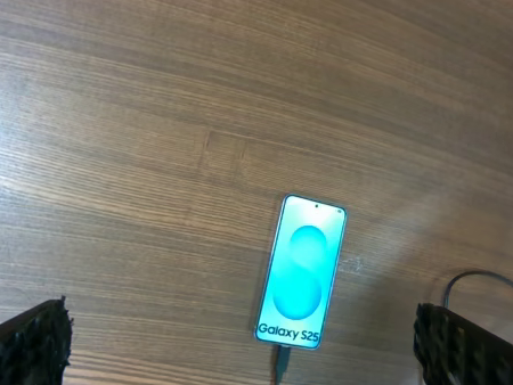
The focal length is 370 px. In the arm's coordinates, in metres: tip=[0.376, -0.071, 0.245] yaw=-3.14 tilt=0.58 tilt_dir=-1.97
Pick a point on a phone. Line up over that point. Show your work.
Phone: at (310, 229)
Where the gripper would land: (177, 247)
Error right in the image ≈ 0.131 m
Error up in the image ≈ 0.018 m
Image right, in the arm's axes = (cos(yaw), sin(yaw)) = (cos(-3.14), sin(-3.14)) = (-1.000, -0.002)
Image up, in the arm's axes = (-sin(yaw), cos(yaw)) = (0.002, -1.000)
Move = error right × image right + error up × image up = 0.131 × (-1.000, -0.002) + 0.018 × (0.002, -1.000) = (-0.131, -0.018) m
Goal = tip + move = (0.376, -0.071) + (-0.131, -0.018) = (0.245, -0.089) m
Distance to move = √((-0.131)² + (-0.018)²) = 0.132 m
Already lined up (within 0.02 m)? 0.132 ≥ 0.02, so no
